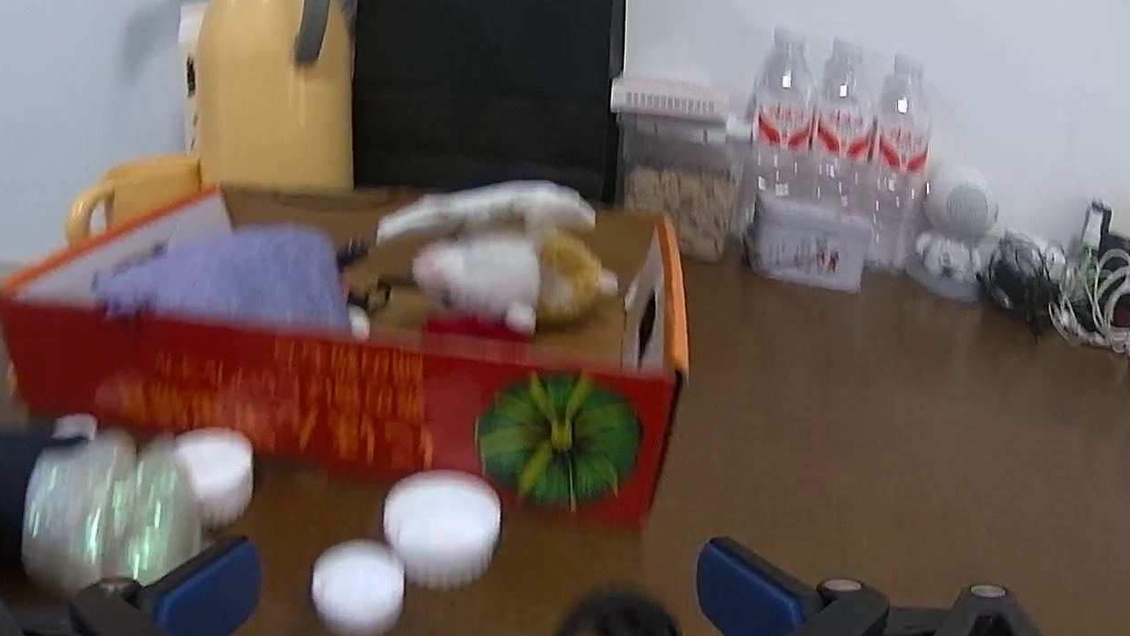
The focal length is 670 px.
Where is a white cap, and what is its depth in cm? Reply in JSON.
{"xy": [441, 520], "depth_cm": 23.0}
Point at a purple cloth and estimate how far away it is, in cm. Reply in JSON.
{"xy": [255, 275], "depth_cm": 31.8}
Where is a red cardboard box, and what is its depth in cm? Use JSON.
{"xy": [561, 418], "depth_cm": 23.0}
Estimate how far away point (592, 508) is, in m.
0.25
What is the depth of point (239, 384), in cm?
25.7
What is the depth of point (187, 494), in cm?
20.4
